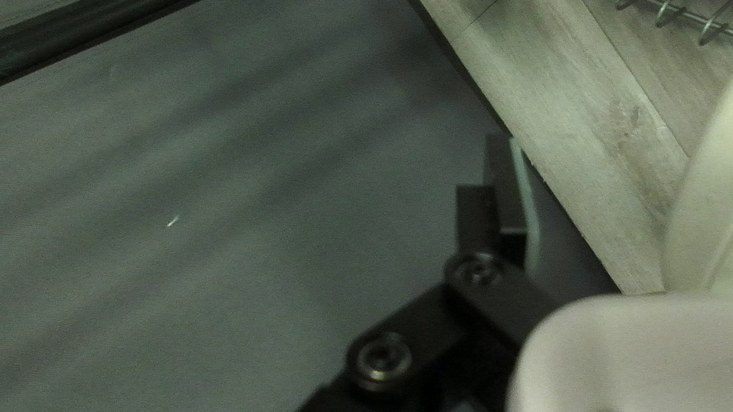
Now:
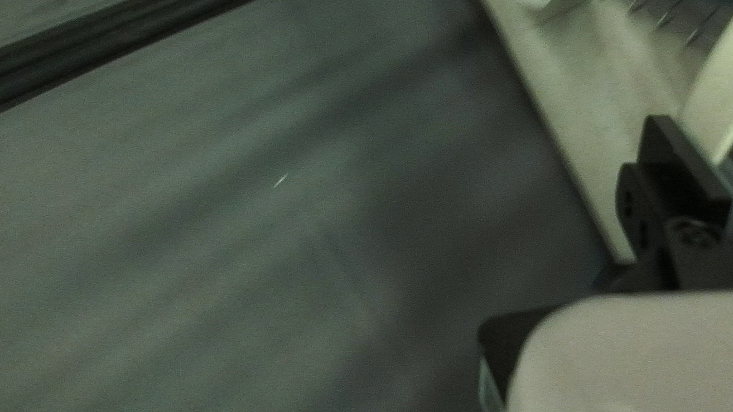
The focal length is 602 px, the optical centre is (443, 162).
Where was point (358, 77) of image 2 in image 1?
[274, 98]
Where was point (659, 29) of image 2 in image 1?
[603, 1]
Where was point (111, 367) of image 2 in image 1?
out of view
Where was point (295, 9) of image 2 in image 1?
[200, 28]
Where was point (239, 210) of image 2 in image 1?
[114, 258]
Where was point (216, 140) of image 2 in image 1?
[90, 179]
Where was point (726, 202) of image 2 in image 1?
on the gripper
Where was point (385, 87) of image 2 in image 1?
[308, 107]
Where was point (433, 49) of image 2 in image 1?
[369, 61]
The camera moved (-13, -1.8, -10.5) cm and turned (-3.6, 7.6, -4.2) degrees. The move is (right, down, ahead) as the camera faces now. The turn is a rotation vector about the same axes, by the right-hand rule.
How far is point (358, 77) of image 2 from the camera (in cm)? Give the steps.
Match in image 1: (274, 98)
Lens distortion: small
Corrected for the turn = (274, 98) rotated by (3.6, -7.6, 4.2) degrees = (189, 39)
Parallax in x = 189 - 358 = -169 px
Pixels from centre = 189 - 443 = -254 px
Depth = (focal length * move right - pixels from centre * move ahead) / parallax = (602 * (-13) - (-254) * (-10.5)) / (-169) = (-7826 - 2667) / (-169) = -10493 / (-169) = 62.1 cm
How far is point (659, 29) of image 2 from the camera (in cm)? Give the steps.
Match in image 1: (603, 1)
Lens distortion: small
Corrected for the turn = (603, 1) rotated by (3.6, -7.6, 4.2) degrees = (535, -26)
Parallax in x = 535 - 659 = -124 px
Pixels from centre = 535 - 443 = 92 px
Depth = (focal length * move right - pixels from centre * move ahead) / parallax = (602 * (-13) - 92 * (-10.5)) / (-124) = (-7826 - (-966)) / (-124) = -6860 / (-124) = 55.3 cm
